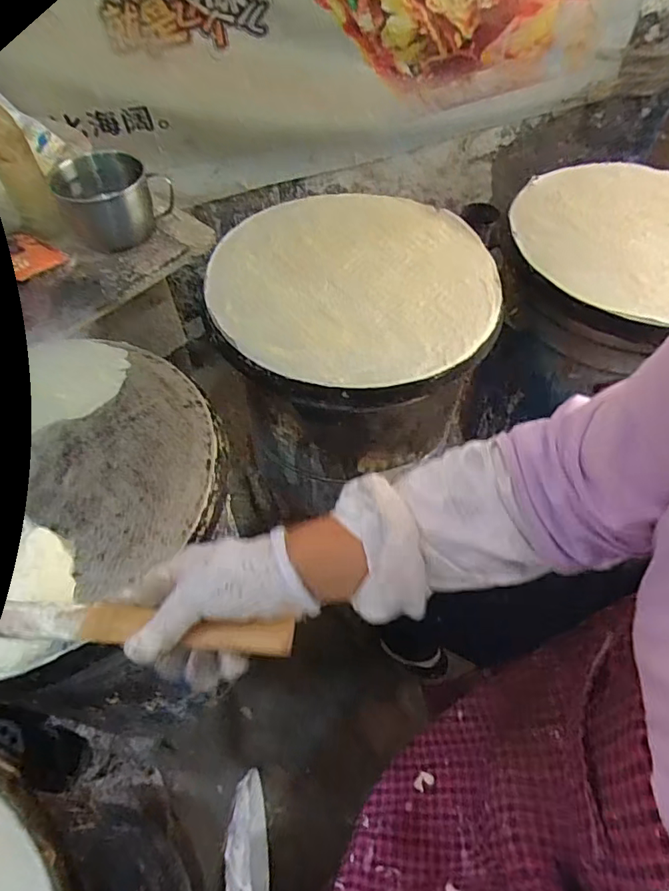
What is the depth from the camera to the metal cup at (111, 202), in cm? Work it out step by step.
Edge pixels: (49, 176), (160, 176)
True span parallel to the image plane ~ 17.6 cm
Apparent span = 160 - 49 = 111 px
Focal length ~ 530 px
Depth = focal length * true span / apparent span = 530 * 17.6 / 111 = 84.0 cm
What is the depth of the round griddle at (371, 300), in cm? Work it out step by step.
Edge pixels: (203, 298), (502, 298)
True span parallel to the image plane ~ 39.8 cm
Apparent span = 502 - 203 = 299 px
Depth = focal length * true span / apparent span = 530 * 39.8 / 299 = 70.5 cm
